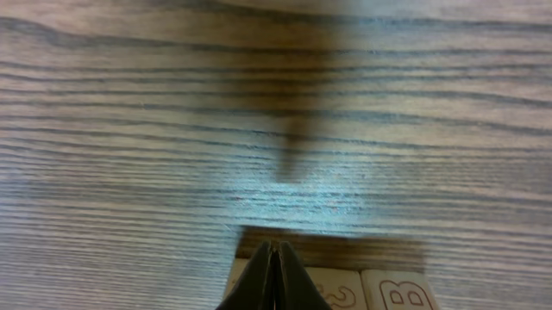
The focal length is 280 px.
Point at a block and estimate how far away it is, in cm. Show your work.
Position in the image: (398, 289)
Edges: (364, 289), (430, 289)
Size in pixels = 430 − 364 = 66 px
True size ≈ 2.9 cm
Depth = focal length × true size ÷ size in pixels = 280 × 2.9 ÷ 66 = 12.3 cm
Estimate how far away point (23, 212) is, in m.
0.134
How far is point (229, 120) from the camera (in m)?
0.105
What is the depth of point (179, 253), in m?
0.137
